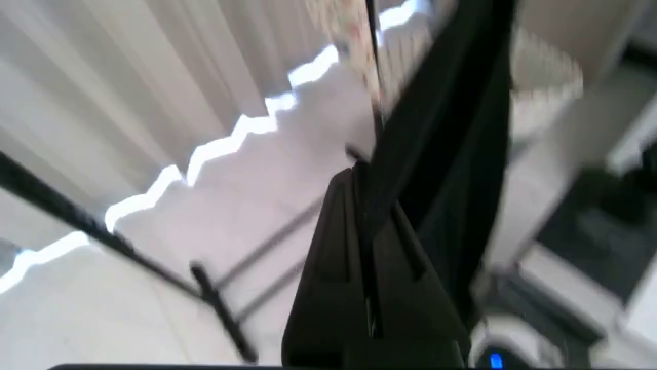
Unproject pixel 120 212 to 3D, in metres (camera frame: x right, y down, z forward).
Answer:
(-0.852, 0.105, 1.367)

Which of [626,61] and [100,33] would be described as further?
[626,61]

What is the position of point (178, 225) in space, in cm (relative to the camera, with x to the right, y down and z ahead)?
(-57.2, 14.9, 127.8)

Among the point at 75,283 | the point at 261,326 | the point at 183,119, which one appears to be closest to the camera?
the point at 261,326

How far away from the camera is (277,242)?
1.159m

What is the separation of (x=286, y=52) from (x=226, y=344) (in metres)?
1.270

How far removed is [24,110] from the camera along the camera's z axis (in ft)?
3.551

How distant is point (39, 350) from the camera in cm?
107.8

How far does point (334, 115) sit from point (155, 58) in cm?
74.6

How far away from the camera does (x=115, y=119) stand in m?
1.286

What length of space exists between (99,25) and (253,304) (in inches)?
41.38

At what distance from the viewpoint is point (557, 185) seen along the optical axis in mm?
1113

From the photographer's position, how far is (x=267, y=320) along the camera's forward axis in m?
1.005

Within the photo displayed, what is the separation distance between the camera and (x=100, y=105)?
1.221 m

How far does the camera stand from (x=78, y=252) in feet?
4.205

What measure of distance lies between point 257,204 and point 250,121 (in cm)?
46.7

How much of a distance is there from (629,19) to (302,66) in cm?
128.5

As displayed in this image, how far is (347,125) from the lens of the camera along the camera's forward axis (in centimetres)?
143.4

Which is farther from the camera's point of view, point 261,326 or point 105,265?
point 105,265

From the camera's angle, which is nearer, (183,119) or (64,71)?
(64,71)

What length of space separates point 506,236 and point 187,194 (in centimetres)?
118.5

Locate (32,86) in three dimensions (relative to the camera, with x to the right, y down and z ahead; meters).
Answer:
(-0.949, -0.323, 1.061)

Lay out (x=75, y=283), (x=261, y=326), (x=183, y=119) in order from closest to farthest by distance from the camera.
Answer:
(x=261, y=326) → (x=75, y=283) → (x=183, y=119)
